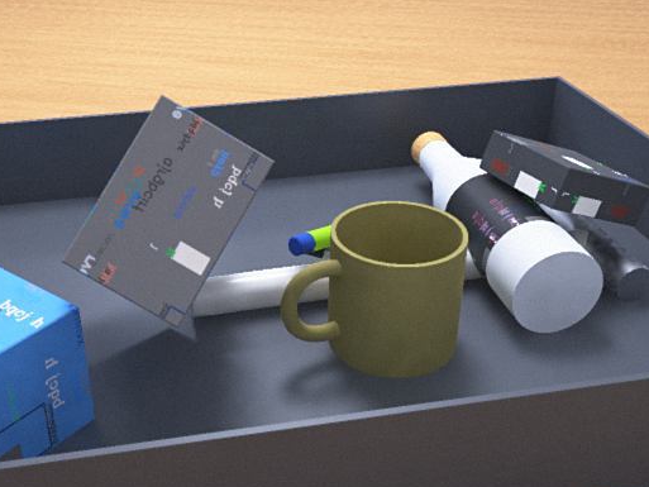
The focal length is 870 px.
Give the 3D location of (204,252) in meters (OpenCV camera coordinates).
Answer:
(-0.057, 0.004, 0.407)

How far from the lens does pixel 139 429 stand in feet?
1.56

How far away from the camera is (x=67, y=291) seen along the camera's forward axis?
0.60m

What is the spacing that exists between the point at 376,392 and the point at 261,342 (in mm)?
85

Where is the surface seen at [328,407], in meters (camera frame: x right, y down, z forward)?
(0.002, 0.094, 0.497)

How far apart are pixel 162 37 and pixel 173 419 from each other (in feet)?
2.53

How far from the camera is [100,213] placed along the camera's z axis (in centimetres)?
39.8

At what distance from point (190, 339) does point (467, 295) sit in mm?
193

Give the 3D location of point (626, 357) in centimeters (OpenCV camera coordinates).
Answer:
(18.4, 7.0, 54.7)

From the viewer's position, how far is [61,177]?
70.9 cm

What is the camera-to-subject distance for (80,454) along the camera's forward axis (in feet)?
1.17

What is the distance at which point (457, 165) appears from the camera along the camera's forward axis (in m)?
0.65

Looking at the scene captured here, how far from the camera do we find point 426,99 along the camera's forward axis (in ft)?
2.49

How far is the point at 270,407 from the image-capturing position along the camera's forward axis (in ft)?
1.62

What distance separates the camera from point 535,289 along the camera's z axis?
547mm
